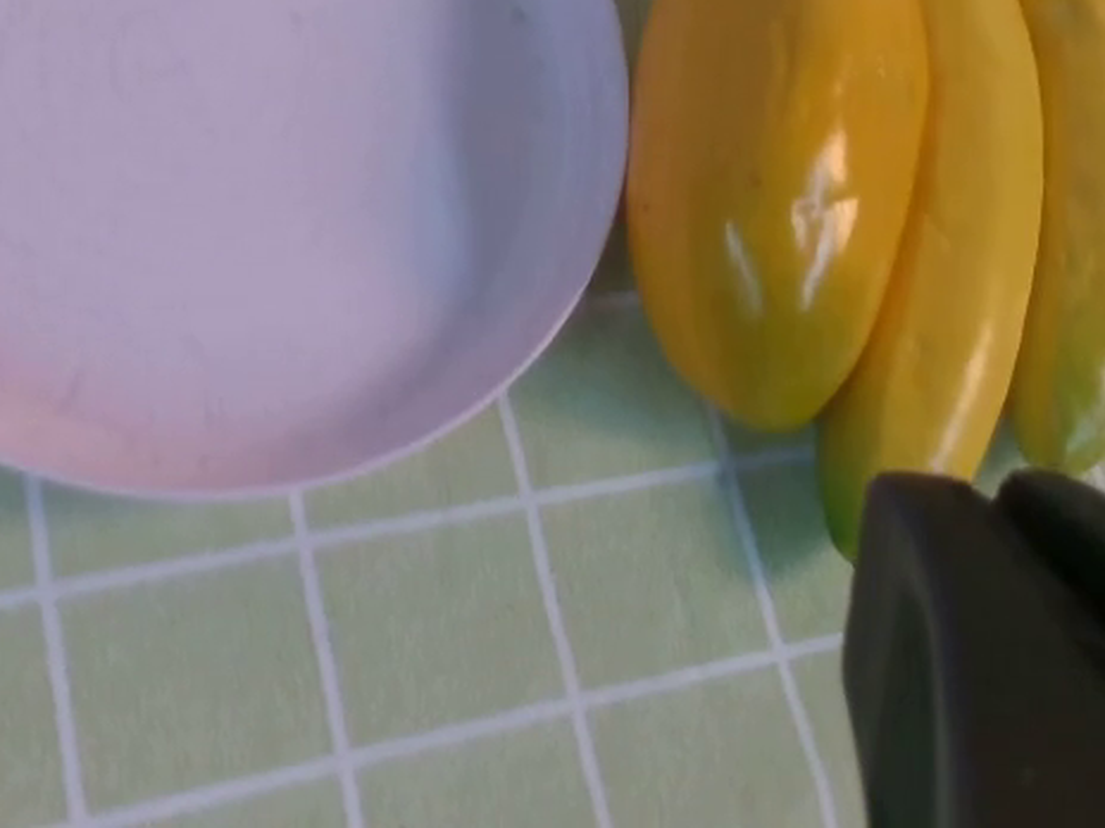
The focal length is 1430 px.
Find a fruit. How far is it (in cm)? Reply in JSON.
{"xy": [779, 84], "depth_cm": 28.1}
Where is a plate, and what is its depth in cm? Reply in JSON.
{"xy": [155, 89], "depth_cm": 29.8}
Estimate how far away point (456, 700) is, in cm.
27.4
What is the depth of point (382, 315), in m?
0.296
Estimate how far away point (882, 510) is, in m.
0.108
